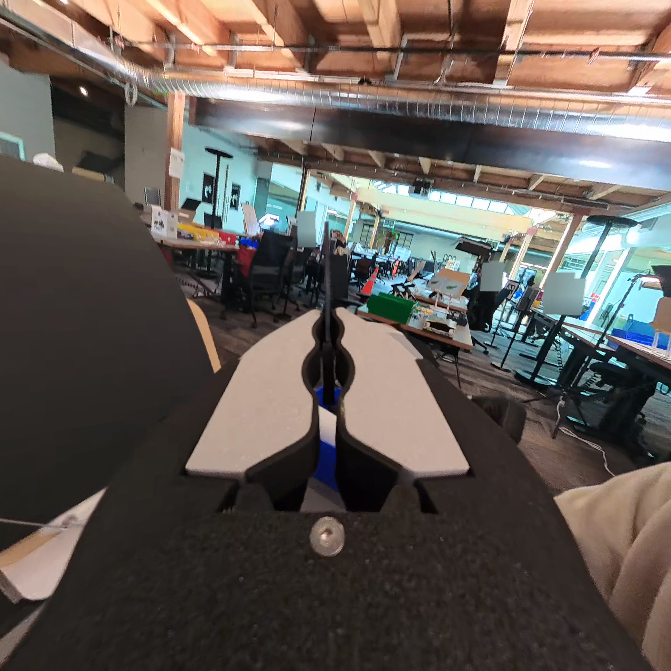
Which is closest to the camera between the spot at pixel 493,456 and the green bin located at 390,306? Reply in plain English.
The nearer to the camera, of the spot at pixel 493,456 and the green bin located at 390,306, is the spot at pixel 493,456.
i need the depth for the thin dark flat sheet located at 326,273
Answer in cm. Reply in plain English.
Relative to the camera, the thin dark flat sheet located at 326,273 sits at a depth of 14.7 cm.
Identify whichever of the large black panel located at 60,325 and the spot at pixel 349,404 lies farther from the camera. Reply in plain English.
Comparing the spot at pixel 349,404 and the large black panel located at 60,325, the more distant object is the large black panel located at 60,325.
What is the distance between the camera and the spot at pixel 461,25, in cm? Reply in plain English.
The depth of the spot at pixel 461,25 is 301.7 cm.
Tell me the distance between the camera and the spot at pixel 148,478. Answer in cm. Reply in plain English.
The spot at pixel 148,478 has a depth from the camera of 6.1 cm.
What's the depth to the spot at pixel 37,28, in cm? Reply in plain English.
The spot at pixel 37,28 lies at roughly 340.2 cm from the camera.
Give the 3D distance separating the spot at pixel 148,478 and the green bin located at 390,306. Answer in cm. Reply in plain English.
A straight line from the spot at pixel 148,478 to the green bin located at 390,306 would be 188.0 cm long.
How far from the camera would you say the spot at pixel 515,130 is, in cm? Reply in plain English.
The distance from the camera to the spot at pixel 515,130 is 347.0 cm.
